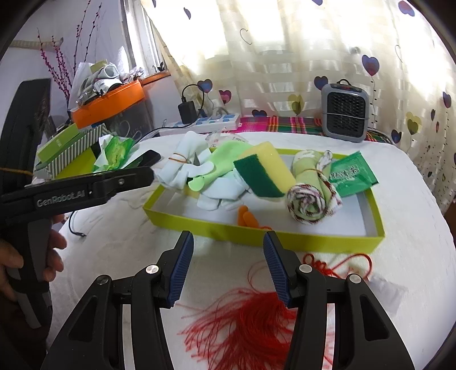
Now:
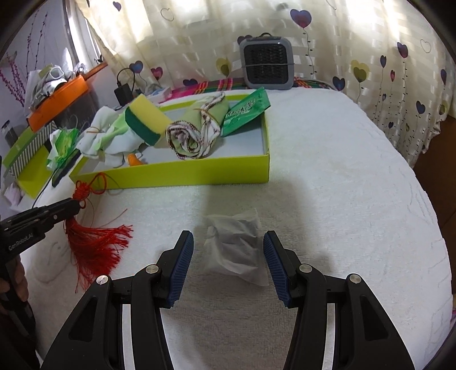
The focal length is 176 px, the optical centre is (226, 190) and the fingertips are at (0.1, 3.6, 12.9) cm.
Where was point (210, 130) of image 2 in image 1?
[334, 201]
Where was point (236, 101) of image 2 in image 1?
[334, 159]
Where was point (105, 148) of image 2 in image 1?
[204, 189]
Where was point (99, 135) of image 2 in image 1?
[186, 165]
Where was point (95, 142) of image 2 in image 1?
[180, 173]
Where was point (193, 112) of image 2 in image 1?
[312, 173]
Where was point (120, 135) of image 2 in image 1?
[222, 177]
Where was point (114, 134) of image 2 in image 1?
[216, 175]
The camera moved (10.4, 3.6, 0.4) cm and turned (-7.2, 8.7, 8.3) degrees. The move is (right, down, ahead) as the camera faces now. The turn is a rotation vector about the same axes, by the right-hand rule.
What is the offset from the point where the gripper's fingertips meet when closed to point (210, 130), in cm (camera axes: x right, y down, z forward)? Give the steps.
Match in image 1: (334, 201)
Lens distortion: too large to triangulate
Depth by eye ≈ 16.9 cm
Right of the camera ≈ -1.7 cm
Down from the camera ≈ -6.0 cm
From the fingertips = (right, down, depth) - fingertips = (-1.7, -6.0, 16.9) - (0.1, 3.6, 12.9) = (-1.8, -9.6, 4.0) cm
Would closing now pinch that exact spot? no
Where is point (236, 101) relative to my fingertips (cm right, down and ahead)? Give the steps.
Match in image 1: (334, 159)
Lens distortion: too large to triangulate
Depth by eye ≈ 23.6 cm
Right of the camera ≈ 1.4 cm
Down from the camera ≈ -13.3 cm
From the fingertips = (right, down, depth) - fingertips = (1.4, -13.3, 23.6) - (0.1, 3.6, 12.9) = (1.3, -16.9, 10.7) cm
Would closing now pinch that exact spot? no
